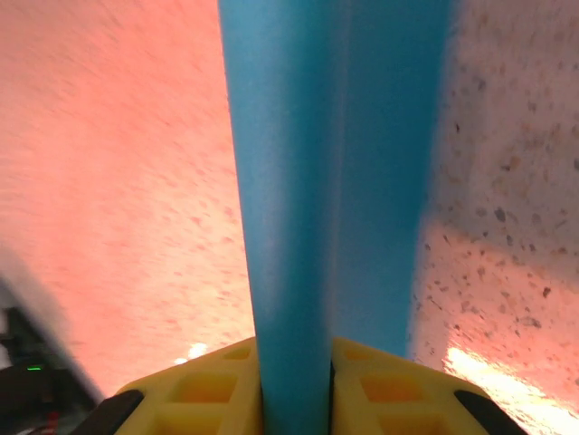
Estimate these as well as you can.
The depth of the surface at column 116, row 162 is 250 mm.
The range from the camera to the sheet near column 308, row 181 is 51 mm.
In this photo, of the surface at column 3, row 184 and the surface at column 438, row 169, the more distant one is the surface at column 3, row 184.
From the lens, the surface at column 424, row 173 is about 135 mm away.
